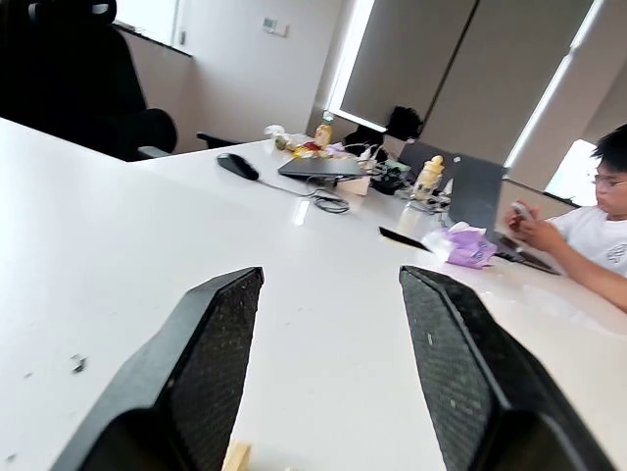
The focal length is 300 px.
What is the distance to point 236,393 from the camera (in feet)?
0.259

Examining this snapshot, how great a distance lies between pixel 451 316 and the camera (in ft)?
0.220

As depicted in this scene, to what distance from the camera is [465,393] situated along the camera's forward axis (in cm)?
6.0

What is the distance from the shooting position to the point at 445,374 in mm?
69

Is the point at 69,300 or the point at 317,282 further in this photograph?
the point at 317,282

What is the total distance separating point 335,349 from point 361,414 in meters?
0.062

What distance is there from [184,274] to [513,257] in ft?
2.851

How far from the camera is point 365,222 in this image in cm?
68.7

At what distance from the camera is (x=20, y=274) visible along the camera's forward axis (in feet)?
0.736

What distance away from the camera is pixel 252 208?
0.514m

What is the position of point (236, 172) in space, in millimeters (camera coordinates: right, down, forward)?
(-194, -183, 656)

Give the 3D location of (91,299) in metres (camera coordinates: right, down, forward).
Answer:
(-0.178, 0.034, 0.228)

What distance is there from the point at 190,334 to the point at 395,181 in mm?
1306

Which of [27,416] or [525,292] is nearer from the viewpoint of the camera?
[27,416]

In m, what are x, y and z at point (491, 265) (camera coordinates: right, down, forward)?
(0.400, 0.025, 0.716)

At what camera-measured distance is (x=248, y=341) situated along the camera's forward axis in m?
0.090

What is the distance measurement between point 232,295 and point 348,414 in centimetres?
17.8

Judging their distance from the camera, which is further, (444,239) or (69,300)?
(444,239)

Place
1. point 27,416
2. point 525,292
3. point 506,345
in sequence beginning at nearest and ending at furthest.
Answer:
1. point 506,345
2. point 27,416
3. point 525,292

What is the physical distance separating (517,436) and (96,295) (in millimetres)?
279

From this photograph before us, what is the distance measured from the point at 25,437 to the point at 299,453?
139 mm

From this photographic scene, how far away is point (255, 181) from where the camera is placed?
670mm

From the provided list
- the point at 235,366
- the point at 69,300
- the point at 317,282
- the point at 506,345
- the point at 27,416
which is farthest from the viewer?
the point at 317,282
